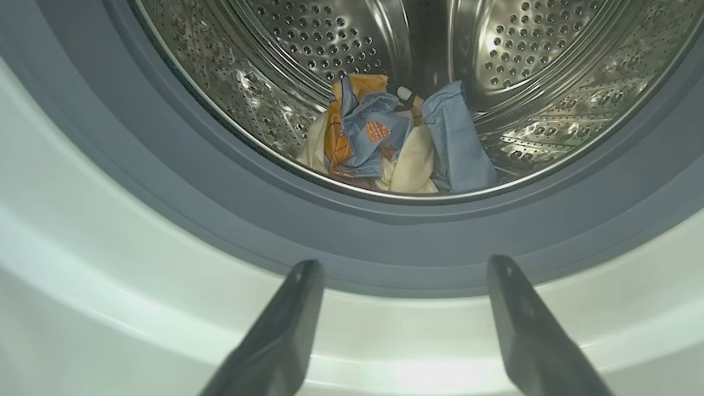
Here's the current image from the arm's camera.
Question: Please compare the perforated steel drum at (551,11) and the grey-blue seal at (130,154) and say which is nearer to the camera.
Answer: The grey-blue seal is nearer.

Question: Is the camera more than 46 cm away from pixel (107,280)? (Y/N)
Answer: N

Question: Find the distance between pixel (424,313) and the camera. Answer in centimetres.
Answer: It's about 24 cm away.

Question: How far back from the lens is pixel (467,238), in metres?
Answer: Estimated at 0.23 m.

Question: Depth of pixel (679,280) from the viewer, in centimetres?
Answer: Estimated at 20 cm.

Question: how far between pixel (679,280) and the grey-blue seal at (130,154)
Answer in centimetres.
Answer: The distance is about 28 cm.

